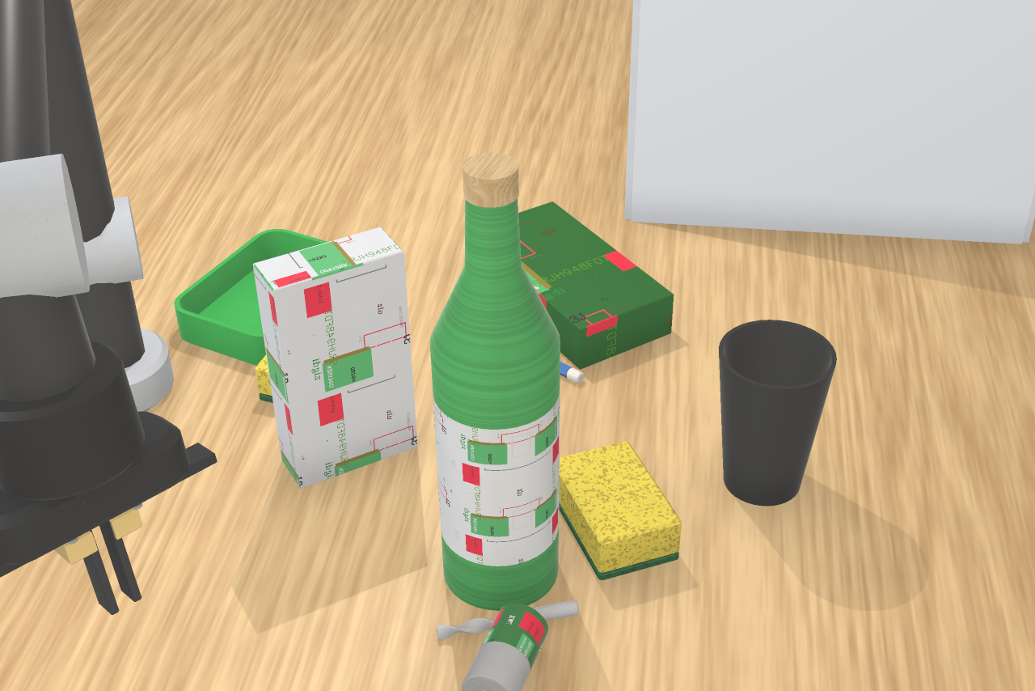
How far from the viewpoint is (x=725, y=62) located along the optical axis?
1170 millimetres

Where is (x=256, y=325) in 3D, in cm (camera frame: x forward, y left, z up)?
(114.0, 21.5, 1.6)

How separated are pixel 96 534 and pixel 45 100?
0.388 m

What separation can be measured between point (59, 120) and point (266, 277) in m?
0.173

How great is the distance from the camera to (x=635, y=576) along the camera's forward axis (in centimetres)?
90.9

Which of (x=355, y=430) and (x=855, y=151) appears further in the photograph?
(x=855, y=151)

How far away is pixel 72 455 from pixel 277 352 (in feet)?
1.022

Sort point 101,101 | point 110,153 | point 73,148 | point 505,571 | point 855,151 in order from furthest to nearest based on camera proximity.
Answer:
point 101,101, point 110,153, point 855,151, point 73,148, point 505,571

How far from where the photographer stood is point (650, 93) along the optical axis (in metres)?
1.195

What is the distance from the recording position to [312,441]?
964mm

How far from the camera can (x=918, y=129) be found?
1182 mm

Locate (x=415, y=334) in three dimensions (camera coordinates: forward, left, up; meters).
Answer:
(1.133, 0.084, 0.009)

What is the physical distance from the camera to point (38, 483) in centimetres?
61.7

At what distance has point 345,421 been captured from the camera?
0.969 meters

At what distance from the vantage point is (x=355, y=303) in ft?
3.018

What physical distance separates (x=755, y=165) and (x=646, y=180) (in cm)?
9.8

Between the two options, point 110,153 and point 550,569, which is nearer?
point 550,569
